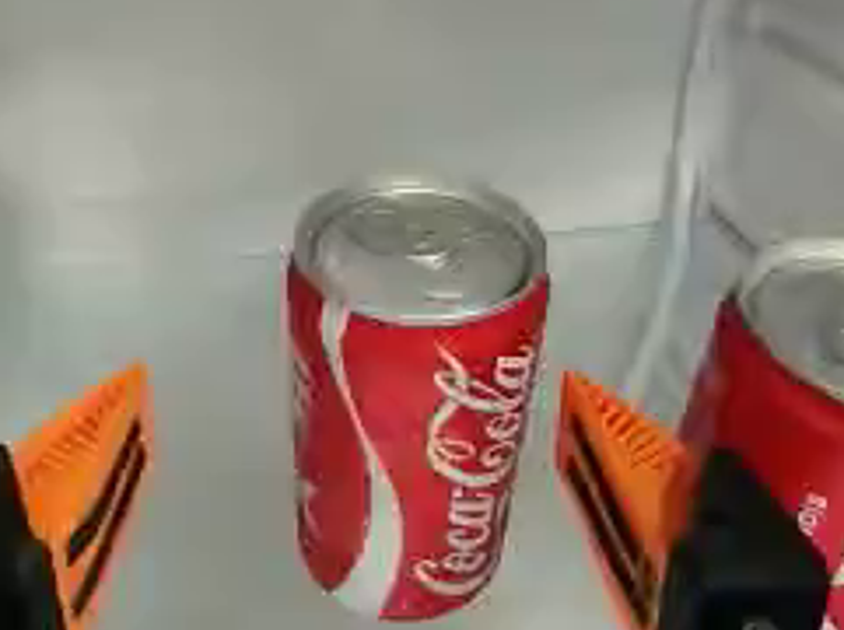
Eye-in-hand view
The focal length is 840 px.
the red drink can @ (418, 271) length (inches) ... 4.4
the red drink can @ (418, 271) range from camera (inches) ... 7.1
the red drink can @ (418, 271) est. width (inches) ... 2.1
